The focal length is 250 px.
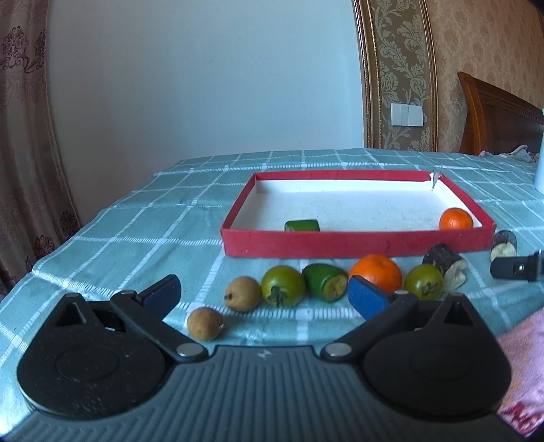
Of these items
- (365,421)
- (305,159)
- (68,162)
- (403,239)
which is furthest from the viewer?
(68,162)

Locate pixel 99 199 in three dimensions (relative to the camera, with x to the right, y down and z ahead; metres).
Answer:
(-0.695, -0.067, 0.905)

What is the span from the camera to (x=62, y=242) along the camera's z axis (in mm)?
837

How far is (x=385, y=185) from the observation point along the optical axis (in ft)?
1.259

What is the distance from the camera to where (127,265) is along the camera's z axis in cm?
26.2

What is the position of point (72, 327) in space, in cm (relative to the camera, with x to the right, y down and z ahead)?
(-6.0, 3.5, 5.7)

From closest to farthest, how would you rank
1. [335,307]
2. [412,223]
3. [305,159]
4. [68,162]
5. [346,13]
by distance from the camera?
[335,307]
[412,223]
[305,159]
[346,13]
[68,162]

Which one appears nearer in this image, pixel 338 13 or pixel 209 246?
pixel 209 246

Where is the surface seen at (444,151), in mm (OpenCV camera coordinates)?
(908, -323, 1008)

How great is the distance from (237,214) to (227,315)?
0.139 meters

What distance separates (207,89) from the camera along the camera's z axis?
2.672 feet

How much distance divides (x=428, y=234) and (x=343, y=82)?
32.76 inches

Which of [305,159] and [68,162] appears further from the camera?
[68,162]

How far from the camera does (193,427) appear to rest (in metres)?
0.034

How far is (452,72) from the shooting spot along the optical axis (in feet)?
2.768

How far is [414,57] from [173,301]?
116.2 cm

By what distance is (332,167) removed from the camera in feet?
1.778

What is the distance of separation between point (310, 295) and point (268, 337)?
54 mm

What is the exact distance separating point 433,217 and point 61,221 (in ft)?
4.101

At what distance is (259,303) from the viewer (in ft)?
0.666

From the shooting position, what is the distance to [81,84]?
0.706 metres

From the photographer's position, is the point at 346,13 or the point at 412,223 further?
the point at 346,13

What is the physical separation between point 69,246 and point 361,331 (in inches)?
16.54
